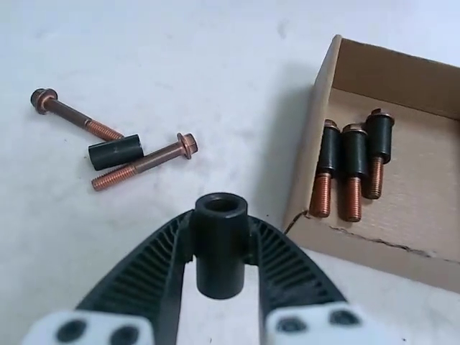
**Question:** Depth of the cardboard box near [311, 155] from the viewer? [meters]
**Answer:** Estimated at 0.192 m.

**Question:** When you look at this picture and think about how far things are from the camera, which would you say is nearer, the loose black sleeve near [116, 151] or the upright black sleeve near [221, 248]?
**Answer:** I'd say the upright black sleeve.

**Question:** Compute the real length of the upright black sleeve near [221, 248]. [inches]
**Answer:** Probably 1.7 in.

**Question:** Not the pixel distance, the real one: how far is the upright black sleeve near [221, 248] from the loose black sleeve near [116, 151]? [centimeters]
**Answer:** Around 13.1 cm, point to point.

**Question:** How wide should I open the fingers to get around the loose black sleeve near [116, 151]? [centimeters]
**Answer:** Approximately 1.7 cm.

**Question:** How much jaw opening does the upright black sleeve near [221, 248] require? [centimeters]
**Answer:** About 2.1 cm across.

